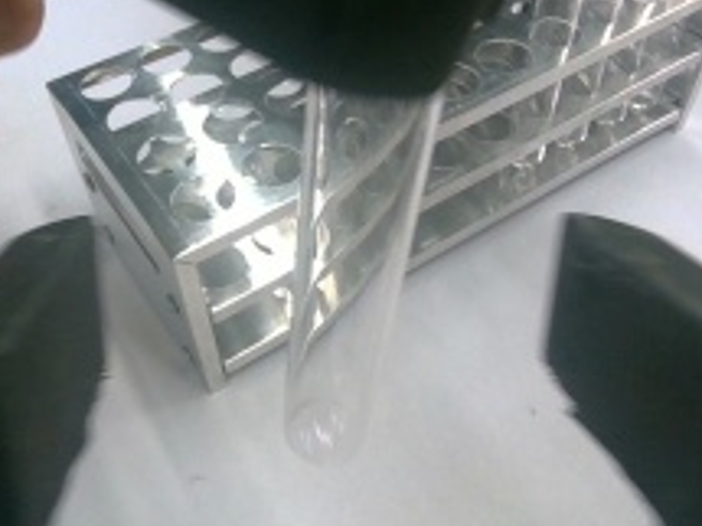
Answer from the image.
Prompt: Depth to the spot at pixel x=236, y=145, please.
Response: Around 22.0 centimeters

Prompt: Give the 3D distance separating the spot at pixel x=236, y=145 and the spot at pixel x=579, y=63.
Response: Around 12.2 centimeters

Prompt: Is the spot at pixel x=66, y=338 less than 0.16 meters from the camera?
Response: Yes

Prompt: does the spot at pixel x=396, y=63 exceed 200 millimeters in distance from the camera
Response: No

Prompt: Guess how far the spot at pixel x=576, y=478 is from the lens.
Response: Around 22.8 centimeters

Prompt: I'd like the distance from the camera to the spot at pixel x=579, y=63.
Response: Around 25.3 centimeters

